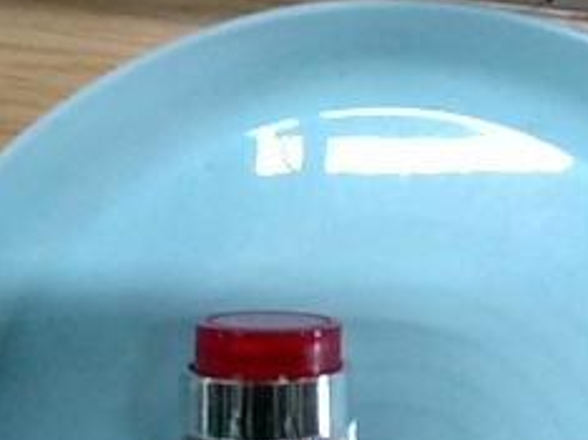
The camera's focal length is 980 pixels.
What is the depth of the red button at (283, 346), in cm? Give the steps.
True size ≈ 2.2 cm
Endpoints: (197, 346), (340, 346)
Size in pixels = 340 - 197 = 143 px
Distance = focal length × true size / size in pixels = 980 × 2.2 / 143 = 15.1 cm
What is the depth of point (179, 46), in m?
0.159
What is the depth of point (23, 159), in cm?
16.0
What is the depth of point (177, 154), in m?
0.172
